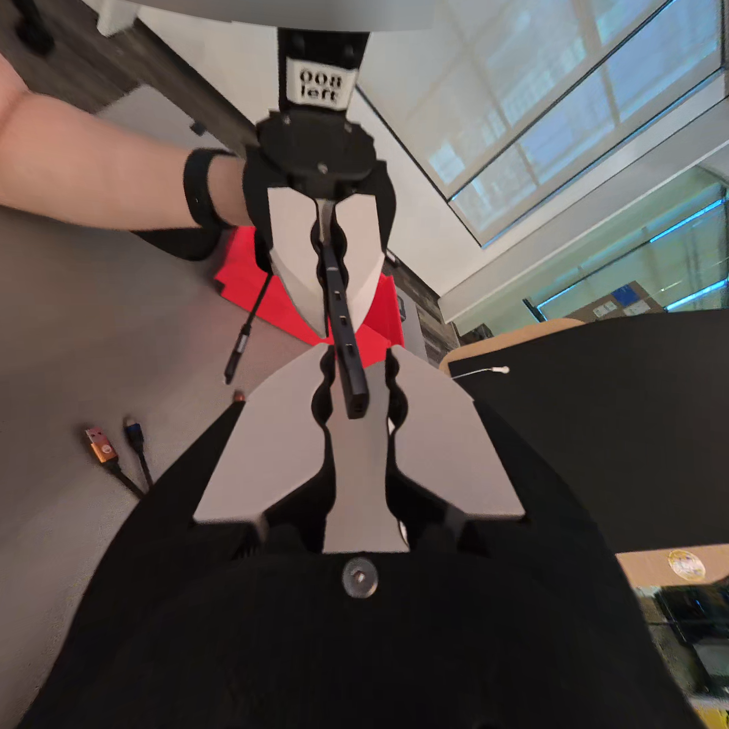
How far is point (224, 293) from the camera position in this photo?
1.369ft

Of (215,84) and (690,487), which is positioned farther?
(215,84)

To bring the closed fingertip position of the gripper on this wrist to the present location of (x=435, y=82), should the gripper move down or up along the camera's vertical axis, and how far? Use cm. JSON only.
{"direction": "up", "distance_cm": 212.0}

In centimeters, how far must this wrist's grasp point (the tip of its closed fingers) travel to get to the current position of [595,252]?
387.5

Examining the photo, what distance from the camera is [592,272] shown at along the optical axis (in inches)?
150.53

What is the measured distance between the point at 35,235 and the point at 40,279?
53mm

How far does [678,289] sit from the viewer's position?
4.16 metres

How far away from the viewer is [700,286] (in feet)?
13.51

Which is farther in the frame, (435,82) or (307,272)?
(435,82)

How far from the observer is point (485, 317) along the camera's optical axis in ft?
12.13

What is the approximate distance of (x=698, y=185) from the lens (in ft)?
8.48

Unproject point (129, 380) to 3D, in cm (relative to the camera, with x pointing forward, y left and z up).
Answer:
(29.4, 22.6, -1.6)

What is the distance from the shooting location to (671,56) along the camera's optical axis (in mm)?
2281

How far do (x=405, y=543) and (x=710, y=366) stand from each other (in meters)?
0.47

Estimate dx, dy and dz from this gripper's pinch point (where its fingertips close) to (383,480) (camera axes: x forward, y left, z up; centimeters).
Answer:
(33.5, -3.1, -18.9)

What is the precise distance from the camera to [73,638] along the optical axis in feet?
0.15

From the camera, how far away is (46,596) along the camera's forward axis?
0.656ft

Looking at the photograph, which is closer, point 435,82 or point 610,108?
point 435,82

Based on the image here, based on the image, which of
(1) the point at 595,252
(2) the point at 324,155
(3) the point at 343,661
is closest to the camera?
(3) the point at 343,661

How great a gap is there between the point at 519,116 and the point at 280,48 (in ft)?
10.78

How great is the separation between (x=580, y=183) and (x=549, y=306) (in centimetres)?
172.7

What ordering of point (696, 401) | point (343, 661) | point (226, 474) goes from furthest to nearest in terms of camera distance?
point (696, 401)
point (226, 474)
point (343, 661)

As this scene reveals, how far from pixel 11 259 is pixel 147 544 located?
37.1 centimetres

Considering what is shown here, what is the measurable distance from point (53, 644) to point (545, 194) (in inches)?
154.70

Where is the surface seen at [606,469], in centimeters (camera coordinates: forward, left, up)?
(35.7, -28.2, -12.2)

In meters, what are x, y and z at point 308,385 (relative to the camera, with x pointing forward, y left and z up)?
(0.102, 0.019, -0.007)

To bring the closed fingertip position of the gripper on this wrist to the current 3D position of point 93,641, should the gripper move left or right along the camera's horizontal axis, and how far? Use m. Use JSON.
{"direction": "left", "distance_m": 0.040}
